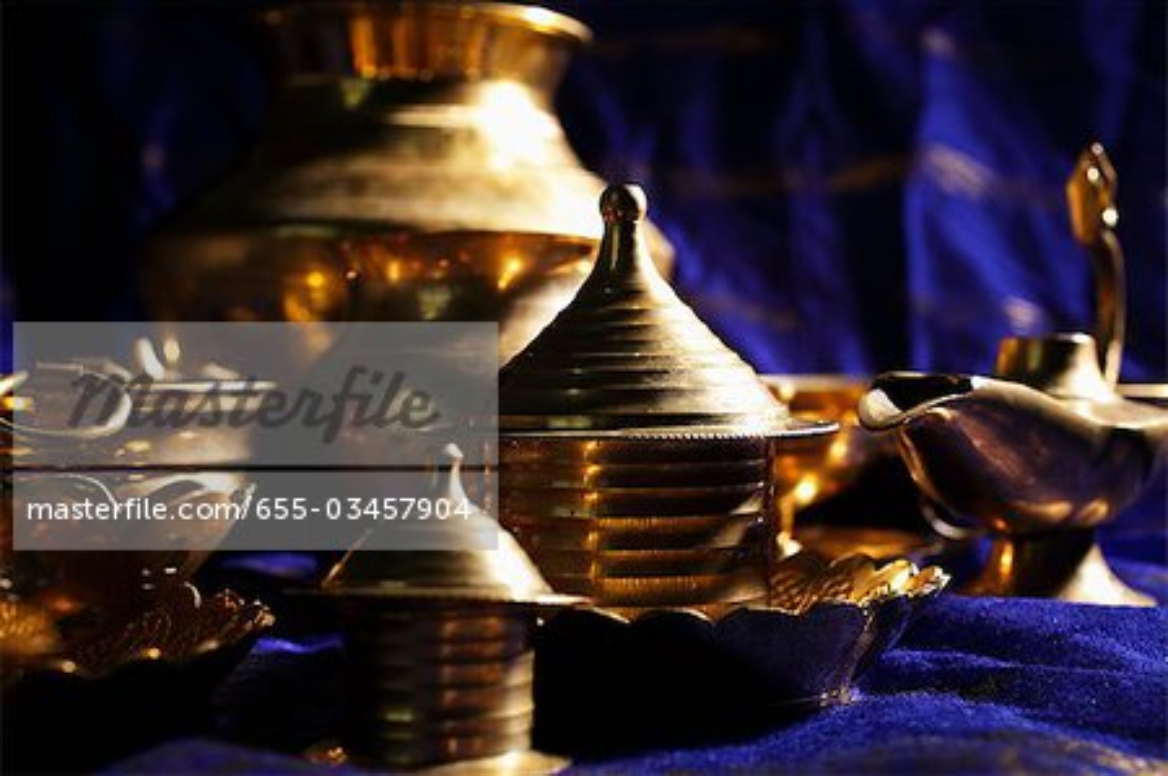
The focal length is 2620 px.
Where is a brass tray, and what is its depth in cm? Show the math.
Pixel: (722, 657)
Opposite edges: (535, 715), (940, 590)
Apparent size = √((940 - 535)² + (715 - 590)²) = 424 px
Physical size ≈ 8.8 cm
Distance = focal length · physical size / apparent size = 2620 · 8.8 / 424 = 54.4 cm
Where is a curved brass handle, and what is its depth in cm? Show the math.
Pixel: (1101, 250)
Opposite edges: (1088, 146), (1114, 385)
Apparent size = √((1114 - 1088)² + (385 - 146)²) = 240 px
Physical size ≈ 6.8 cm
Distance = focal length · physical size / apparent size = 2620 · 6.8 / 240 = 74.2 cm
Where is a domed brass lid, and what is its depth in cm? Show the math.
Pixel: (634, 356)
Opposite edges: (551, 323), (829, 432)
Apparent size = √((829 - 551)² + (432 - 323)²) = 299 px
Physical size ≈ 6.4 cm
Distance = focal length · physical size / apparent size = 2620 · 6.4 / 299 = 56.1 cm
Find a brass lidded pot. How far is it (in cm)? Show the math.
Pixel: (639, 442)
Opposite edges: (608, 188), (676, 603)
Apparent size = √((676 - 608)² + (603 - 188)²) = 421 px
Physical size ≈ 9.0 cm
Distance = focal length · physical size / apparent size = 2620 · 9.0 / 421 = 56.0 cm
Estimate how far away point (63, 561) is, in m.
0.579
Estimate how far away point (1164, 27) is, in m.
0.905
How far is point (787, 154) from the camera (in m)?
0.941
